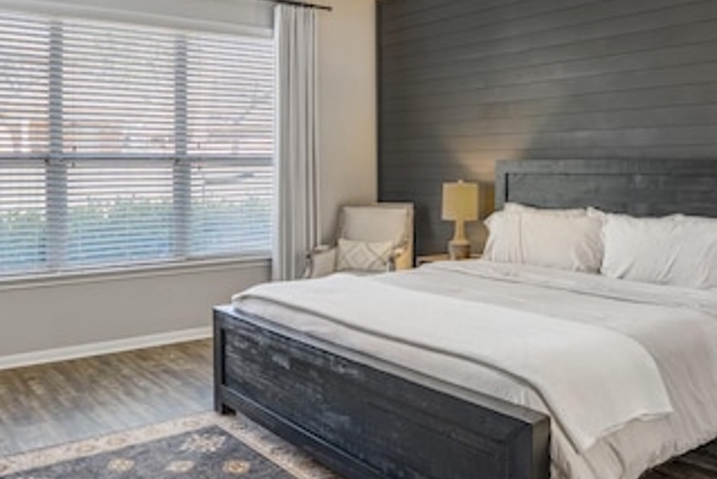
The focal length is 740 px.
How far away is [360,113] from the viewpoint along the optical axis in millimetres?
6256

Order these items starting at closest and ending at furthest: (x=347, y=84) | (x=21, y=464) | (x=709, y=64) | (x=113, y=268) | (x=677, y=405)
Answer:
(x=677, y=405)
(x=21, y=464)
(x=709, y=64)
(x=113, y=268)
(x=347, y=84)

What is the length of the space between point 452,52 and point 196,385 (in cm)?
305

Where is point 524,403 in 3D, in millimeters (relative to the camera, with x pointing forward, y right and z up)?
(2394, 519, -503)

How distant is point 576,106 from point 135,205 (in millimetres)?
3110

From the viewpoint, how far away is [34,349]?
4.88 meters

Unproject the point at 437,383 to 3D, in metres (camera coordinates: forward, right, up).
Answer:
(2.62, 0.27, -0.48)

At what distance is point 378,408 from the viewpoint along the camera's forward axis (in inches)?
111

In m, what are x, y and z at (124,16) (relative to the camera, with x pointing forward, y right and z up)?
(4.93, -1.62, 1.54)

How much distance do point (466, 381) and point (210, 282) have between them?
3384 millimetres

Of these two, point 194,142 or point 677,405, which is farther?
point 194,142

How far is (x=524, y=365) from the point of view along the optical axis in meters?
2.46

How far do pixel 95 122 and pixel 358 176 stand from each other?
225 centimetres

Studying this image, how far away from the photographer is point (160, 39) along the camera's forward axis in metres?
5.17

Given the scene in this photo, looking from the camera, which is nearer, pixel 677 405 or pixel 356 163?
pixel 677 405

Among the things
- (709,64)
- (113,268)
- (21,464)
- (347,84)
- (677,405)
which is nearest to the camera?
(677,405)

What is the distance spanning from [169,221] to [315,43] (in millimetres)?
1814

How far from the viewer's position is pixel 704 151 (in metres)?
4.11

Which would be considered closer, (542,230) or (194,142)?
(542,230)

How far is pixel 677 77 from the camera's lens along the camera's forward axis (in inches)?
164

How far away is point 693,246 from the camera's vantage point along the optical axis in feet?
12.2

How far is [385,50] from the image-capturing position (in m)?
6.22

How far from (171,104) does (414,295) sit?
2692 millimetres
